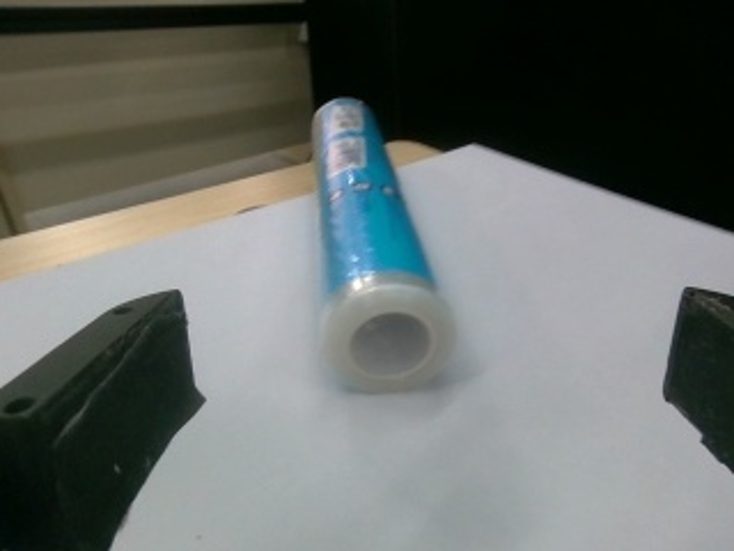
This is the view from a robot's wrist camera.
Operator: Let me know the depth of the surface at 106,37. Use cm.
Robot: Roughly 124.8cm from the viewpoint.
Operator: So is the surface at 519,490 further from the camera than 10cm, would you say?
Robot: yep
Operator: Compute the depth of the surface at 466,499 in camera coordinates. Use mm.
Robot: 183mm, roughly.
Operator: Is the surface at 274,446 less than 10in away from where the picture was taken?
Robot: yep
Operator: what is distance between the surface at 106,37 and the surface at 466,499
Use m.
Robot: About 1.439m.
